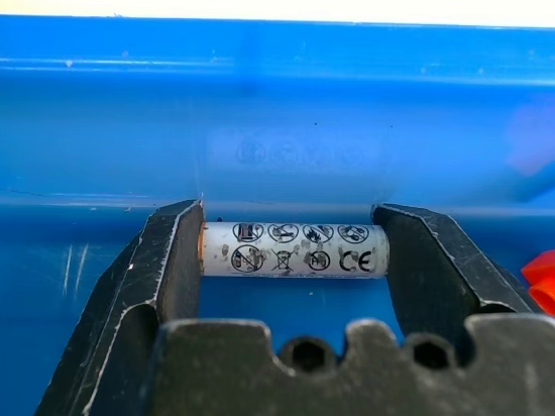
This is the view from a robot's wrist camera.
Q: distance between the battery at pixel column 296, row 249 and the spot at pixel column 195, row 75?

around 4.6 centimeters

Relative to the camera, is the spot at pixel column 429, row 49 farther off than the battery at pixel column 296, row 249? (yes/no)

no

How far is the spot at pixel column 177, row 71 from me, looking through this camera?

around 6.7 centimeters

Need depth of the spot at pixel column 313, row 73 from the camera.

around 6.8 centimeters

